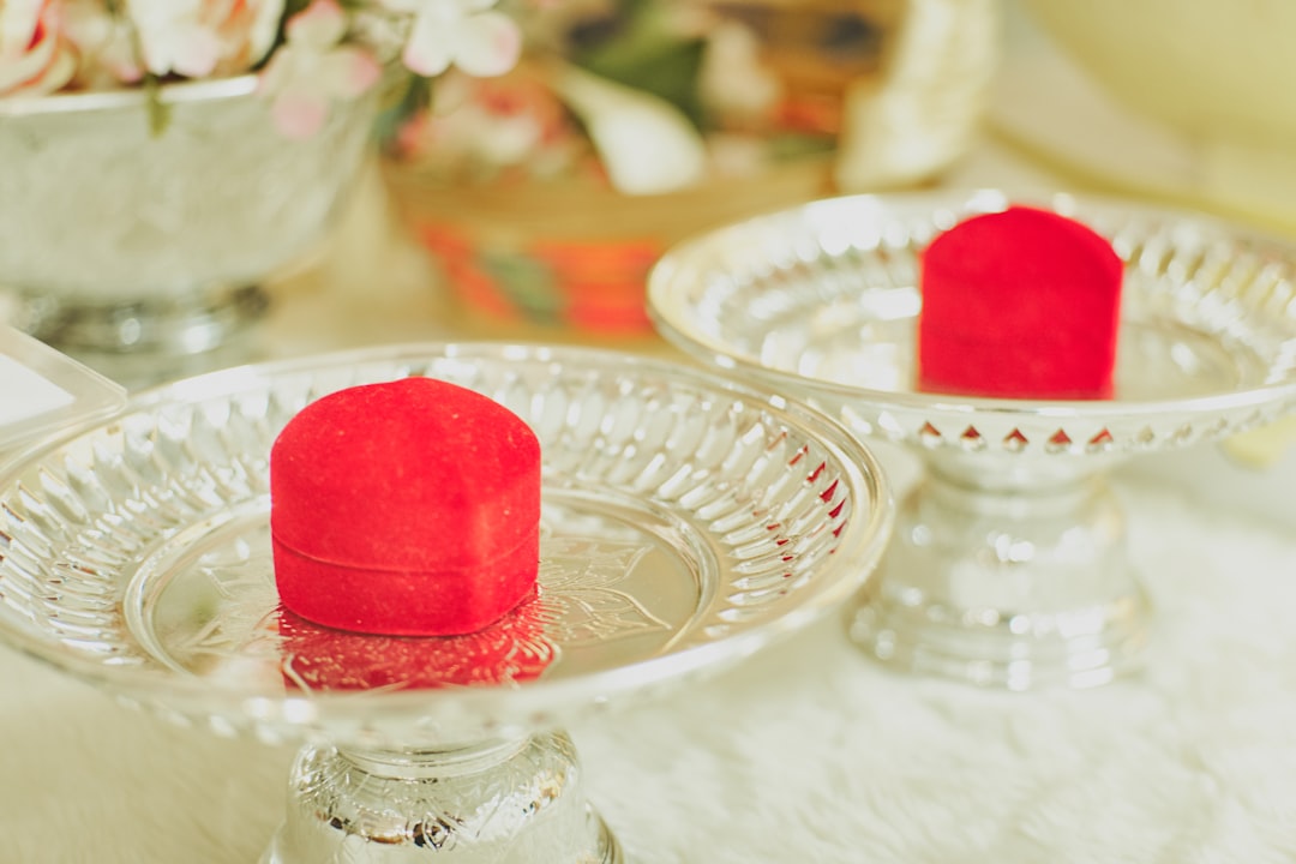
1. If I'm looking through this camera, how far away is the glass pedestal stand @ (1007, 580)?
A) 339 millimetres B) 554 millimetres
B) 554 millimetres
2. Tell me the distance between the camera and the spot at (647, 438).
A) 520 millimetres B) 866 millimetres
A) 520 millimetres
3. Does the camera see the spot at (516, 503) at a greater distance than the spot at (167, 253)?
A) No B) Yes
A) No
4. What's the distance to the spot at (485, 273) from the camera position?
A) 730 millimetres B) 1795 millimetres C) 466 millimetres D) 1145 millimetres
A) 730 millimetres
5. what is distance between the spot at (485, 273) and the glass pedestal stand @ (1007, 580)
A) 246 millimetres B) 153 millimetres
A) 246 millimetres
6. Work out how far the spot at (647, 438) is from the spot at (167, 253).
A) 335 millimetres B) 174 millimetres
B) 174 millimetres
